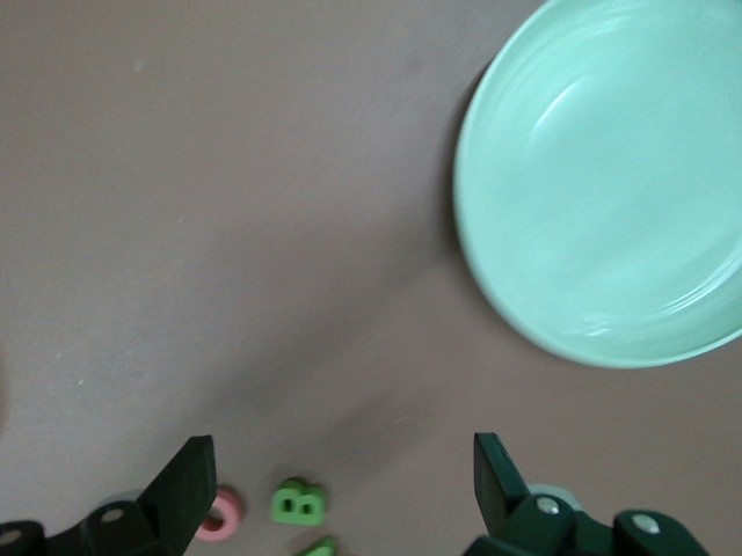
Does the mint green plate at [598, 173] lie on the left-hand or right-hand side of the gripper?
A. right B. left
A.

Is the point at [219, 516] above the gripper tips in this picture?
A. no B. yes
A.

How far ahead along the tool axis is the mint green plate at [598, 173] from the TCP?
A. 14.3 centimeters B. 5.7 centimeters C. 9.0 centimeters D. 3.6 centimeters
C.

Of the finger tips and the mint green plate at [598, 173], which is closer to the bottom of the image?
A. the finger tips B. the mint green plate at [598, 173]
A.

